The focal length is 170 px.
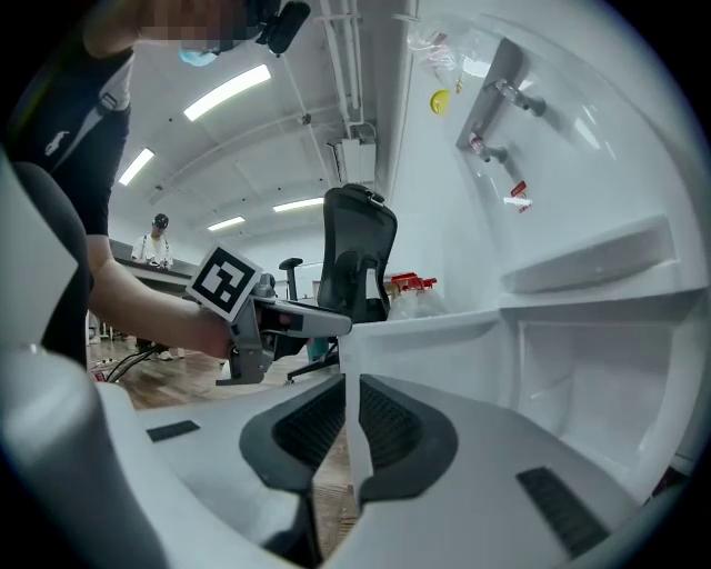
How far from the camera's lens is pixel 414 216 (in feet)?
4.98

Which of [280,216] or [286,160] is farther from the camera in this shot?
[280,216]

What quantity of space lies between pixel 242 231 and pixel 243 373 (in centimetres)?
611.0

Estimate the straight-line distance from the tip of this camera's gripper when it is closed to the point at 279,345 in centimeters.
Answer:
14.9

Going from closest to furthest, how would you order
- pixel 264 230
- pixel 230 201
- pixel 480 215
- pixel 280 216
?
pixel 480 215
pixel 230 201
pixel 280 216
pixel 264 230

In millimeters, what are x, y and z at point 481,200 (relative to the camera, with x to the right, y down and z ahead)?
(232, -164, 246)

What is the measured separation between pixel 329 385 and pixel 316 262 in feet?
14.46

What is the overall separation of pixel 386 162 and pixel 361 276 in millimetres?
2689

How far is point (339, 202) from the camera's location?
2.361 feet

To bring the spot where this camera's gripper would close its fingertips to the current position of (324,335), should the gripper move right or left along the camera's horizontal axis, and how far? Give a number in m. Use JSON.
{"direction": "left", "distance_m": 0.031}

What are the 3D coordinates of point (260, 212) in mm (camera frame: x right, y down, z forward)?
(-2651, -2126, 4074)

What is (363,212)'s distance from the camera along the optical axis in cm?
81.5

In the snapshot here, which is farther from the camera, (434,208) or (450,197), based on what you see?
(434,208)

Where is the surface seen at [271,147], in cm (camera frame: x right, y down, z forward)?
(-152.7, -257.8, 232.0)

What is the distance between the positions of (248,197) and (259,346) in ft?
15.71

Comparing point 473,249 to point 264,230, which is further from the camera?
point 264,230

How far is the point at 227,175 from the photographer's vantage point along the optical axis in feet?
8.67

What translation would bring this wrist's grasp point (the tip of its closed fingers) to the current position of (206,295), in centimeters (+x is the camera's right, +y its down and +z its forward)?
(-14.0, -4.7, 2.6)

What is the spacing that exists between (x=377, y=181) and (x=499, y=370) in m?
3.75

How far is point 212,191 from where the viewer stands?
2953 millimetres

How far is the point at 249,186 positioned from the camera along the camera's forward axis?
3.12 meters

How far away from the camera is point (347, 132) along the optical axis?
1.89 meters

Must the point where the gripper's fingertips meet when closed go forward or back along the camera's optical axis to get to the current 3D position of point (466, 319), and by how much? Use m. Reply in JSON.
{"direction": "forward", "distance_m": 0.094}

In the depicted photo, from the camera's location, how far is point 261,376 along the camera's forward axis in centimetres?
17.3

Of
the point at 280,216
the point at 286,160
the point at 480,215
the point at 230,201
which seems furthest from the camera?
the point at 280,216

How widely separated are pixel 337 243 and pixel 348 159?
8.154 feet

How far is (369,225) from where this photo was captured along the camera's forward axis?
856 millimetres
